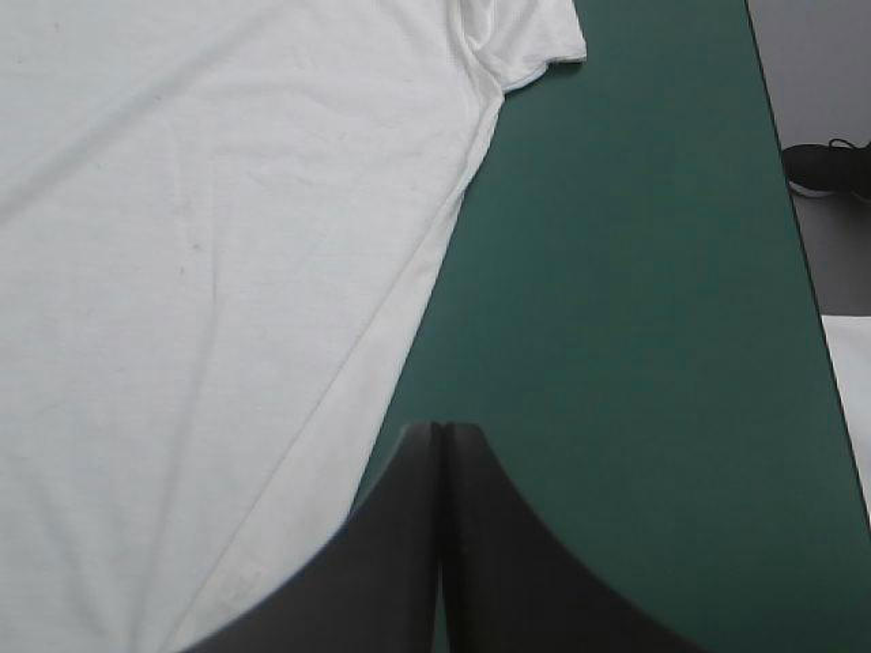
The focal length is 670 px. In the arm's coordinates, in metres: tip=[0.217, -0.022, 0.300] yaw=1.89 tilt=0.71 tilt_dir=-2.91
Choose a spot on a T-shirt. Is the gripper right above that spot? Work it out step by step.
T-shirt: at (234, 176)
Spot straight below the gripper: (398, 514)
Gap right in the image ≈ -0.098 m
Gap up in the image ≈ 0.180 m
Image right, in the arm's axes = (cos(yaw), sin(yaw)) = (cos(1.89), sin(1.89)) = (-0.314, 0.949)
Image up, in the arm's axes = (-sin(yaw), cos(yaw)) = (-0.949, -0.314)
Move = gap right * image right + gap up * image up = -0.098 * (-0.314, 0.949) + 0.180 * (-0.949, -0.314) = (-0.140, -0.150) m
Goal = tip + move = (0.217, -0.022) + (-0.140, -0.150) = (0.077, -0.172) m
Distance to move = sqrt((-0.140)^2 + (-0.150)^2) = 0.205 m
Lined up (within 0.02 m)? 0.205 >= 0.02, so no
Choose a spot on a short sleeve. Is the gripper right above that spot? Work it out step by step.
Short sleeve: at (515, 37)
Spot straight below the gripper: (398, 514)
Gap right in the image ≈ 0.065 m
Gap up in the image ≈ 0.291 m
Image right, in the arm's axes = (cos(yaw), sin(yaw)) = (cos(1.89), sin(1.89)) = (-0.314, 0.949)
Image up, in the arm's axes = (-sin(yaw), cos(yaw)) = (-0.949, -0.314)
Move = gap right * image right + gap up * image up = 0.065 * (-0.314, 0.949) + 0.291 * (-0.949, -0.314) = (-0.297, -0.030) m
Goal = tip + move = (0.217, -0.022) + (-0.297, -0.030) = (-0.080, -0.052) m
Distance to move = sqrt((-0.297)^2 + (-0.030)^2) = 0.299 m
Lined up (within 0.02 m)? 0.299 >= 0.02, so no
